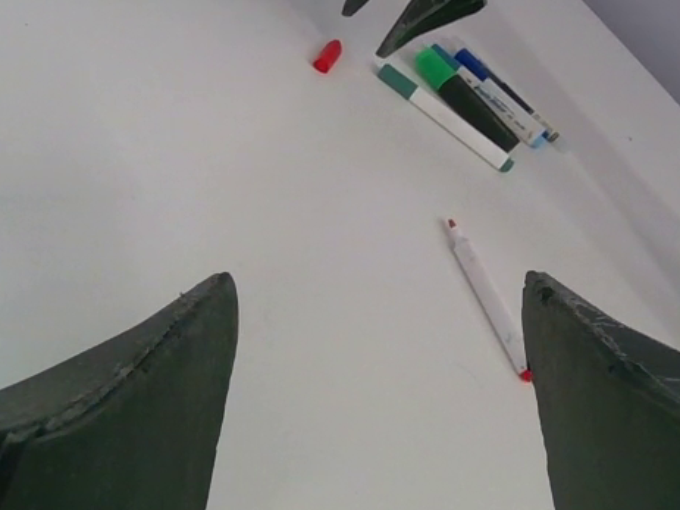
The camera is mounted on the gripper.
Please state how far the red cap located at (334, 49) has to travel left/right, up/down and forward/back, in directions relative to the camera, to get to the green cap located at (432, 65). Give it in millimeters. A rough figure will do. right by 74 mm, down by 2 mm, forward by 41 mm
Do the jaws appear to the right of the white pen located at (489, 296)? no
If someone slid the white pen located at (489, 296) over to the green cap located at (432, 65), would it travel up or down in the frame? up
